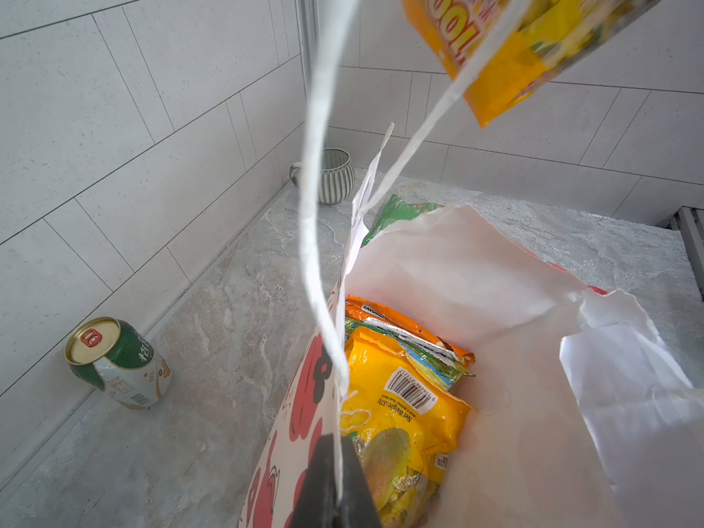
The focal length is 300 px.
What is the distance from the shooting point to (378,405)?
0.824ft

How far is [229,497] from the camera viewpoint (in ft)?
0.956

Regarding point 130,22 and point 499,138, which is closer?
point 130,22

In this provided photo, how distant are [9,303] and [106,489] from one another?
0.218 m

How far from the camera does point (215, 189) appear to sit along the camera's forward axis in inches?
20.30

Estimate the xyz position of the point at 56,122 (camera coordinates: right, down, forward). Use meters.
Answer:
(-0.312, -0.140, 0.294)

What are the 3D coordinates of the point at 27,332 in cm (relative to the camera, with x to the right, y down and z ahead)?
(-37.2, 7.3, 30.4)

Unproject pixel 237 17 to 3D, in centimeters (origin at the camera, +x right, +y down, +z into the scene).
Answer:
(-18.4, -36.7, 47.7)

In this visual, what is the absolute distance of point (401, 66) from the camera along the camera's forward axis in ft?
2.056

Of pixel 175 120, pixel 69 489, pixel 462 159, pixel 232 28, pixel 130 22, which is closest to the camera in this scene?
pixel 69 489

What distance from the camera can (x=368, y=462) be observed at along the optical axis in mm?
237

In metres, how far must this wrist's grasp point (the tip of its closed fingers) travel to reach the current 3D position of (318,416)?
0.013

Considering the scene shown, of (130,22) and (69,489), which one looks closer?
(69,489)

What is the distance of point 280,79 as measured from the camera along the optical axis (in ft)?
1.983

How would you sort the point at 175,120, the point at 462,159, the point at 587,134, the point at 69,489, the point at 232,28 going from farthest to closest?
the point at 462,159
the point at 587,134
the point at 232,28
the point at 175,120
the point at 69,489

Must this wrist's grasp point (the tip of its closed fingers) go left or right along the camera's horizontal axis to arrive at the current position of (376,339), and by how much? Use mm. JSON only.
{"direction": "right", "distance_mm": 28}

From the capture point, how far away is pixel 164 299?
0.461 metres

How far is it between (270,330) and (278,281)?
0.289 ft

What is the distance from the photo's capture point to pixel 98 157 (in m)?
0.337

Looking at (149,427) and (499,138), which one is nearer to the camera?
(149,427)

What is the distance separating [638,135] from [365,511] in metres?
0.750

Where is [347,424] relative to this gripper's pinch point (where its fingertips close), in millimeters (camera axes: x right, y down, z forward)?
(4, 73, 154)

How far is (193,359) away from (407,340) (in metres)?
0.307

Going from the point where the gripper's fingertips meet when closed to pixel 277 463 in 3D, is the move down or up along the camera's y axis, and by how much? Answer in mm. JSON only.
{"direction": "down", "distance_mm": 42}

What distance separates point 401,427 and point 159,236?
0.420 meters

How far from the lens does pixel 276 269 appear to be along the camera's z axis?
50.2 cm

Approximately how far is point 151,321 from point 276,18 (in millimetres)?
552
